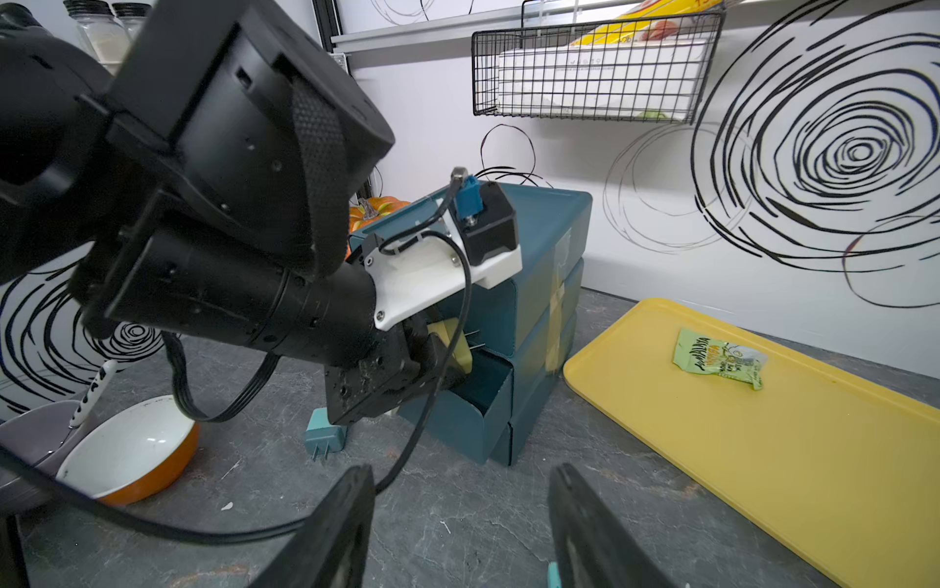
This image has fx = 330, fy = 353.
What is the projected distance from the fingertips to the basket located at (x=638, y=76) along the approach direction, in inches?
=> 13.2 inches
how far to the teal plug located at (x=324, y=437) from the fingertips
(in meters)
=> 0.338 meters
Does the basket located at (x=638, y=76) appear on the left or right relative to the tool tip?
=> right
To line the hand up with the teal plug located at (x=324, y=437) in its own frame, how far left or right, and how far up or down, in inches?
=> left 6.2 inches; down 8.6 inches
